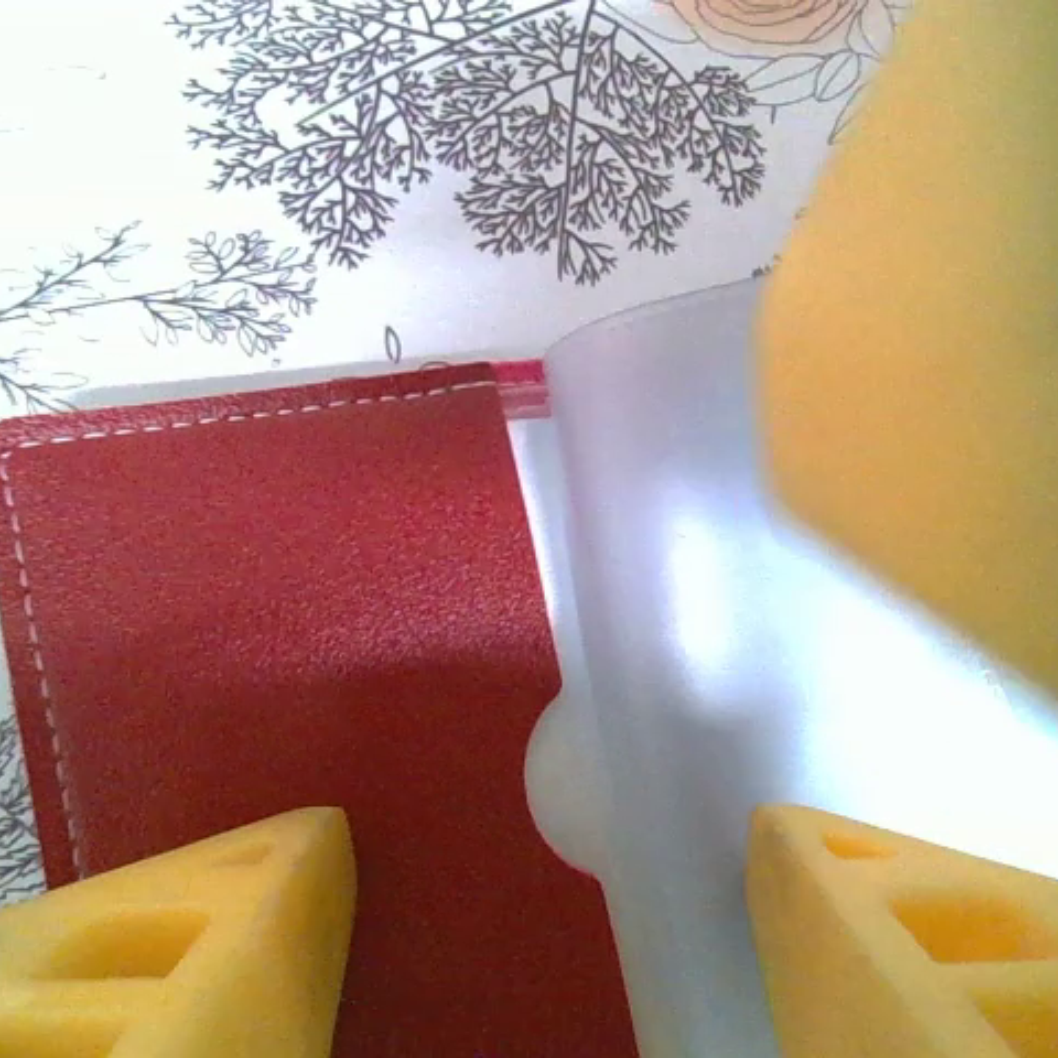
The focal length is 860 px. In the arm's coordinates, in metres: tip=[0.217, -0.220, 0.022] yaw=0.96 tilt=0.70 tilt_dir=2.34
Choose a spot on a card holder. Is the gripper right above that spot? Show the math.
Card holder: at (263, 618)
Spot straight below the gripper: (541, 837)
Offset right in the picture ~ -0.032 m
Offset up in the picture ~ 0.025 m
Picture right, in the arm's axes = (cos(yaw), sin(yaw)) = (cos(0.96), sin(0.96)) = (0.574, 0.819)
Picture up, in the arm's axes = (-sin(yaw), cos(yaw)) = (-0.819, 0.574)
Move = offset right * picture right + offset up * picture up = -0.032 * (0.574, 0.819) + 0.025 * (-0.819, 0.574) = (-0.039, -0.012) m
New position = tip + move = (0.217, -0.220) + (-0.039, -0.012) = (0.178, -0.232) m
Distance to move = sqrt((-0.039)**2 + (-0.012)**2) = 0.041 m
Lined up (within 0.02 m)? 0.041 >= 0.02, so no
